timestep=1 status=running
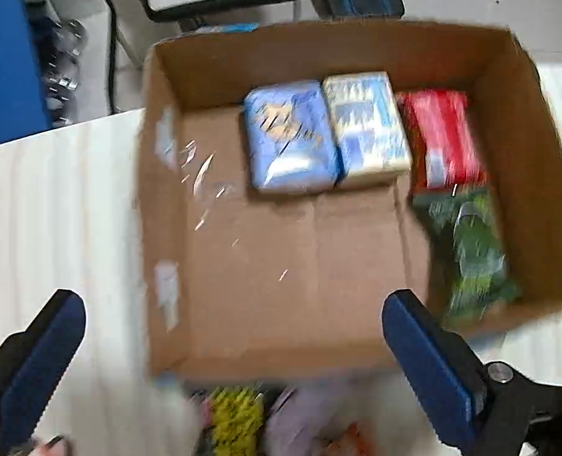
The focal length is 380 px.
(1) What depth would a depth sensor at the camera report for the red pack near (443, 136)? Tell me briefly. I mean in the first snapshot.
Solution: Depth: 336mm.
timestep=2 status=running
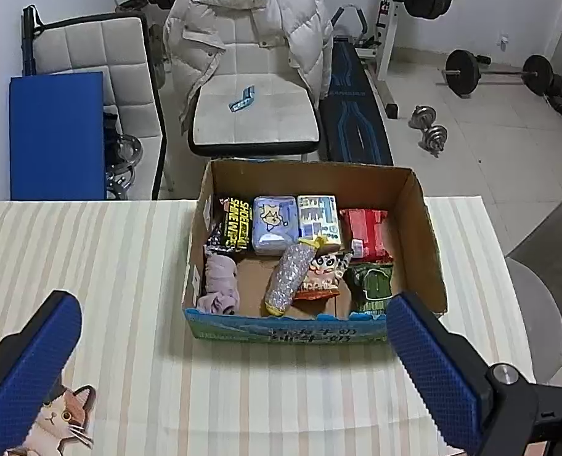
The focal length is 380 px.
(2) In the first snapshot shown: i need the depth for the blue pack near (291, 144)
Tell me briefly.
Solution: Estimated at 329mm.
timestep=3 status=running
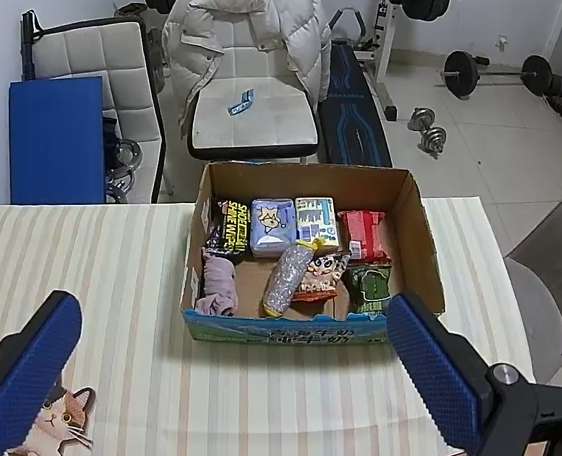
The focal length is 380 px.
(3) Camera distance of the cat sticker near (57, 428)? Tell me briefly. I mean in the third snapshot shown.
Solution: Maybe 416mm.
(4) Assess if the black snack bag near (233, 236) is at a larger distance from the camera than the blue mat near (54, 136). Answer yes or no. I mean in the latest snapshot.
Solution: No
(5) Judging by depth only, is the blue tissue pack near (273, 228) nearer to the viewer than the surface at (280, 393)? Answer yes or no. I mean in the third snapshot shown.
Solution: No
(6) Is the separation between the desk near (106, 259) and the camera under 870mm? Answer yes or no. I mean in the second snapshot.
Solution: Yes
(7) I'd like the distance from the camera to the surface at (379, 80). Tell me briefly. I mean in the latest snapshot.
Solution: I'd say 2067mm.
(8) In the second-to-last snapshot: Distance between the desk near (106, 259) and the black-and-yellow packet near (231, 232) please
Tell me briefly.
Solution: ~216mm
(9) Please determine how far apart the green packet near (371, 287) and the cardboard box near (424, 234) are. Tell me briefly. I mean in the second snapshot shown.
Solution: Around 114mm, point to point.
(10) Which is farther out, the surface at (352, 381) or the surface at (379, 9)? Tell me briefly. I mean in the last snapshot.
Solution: The surface at (379, 9) is deeper.
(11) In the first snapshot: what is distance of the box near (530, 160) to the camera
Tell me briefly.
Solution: Close to 301mm.
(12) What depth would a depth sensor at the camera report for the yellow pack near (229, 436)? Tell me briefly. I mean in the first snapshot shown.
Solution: Close to 295mm.
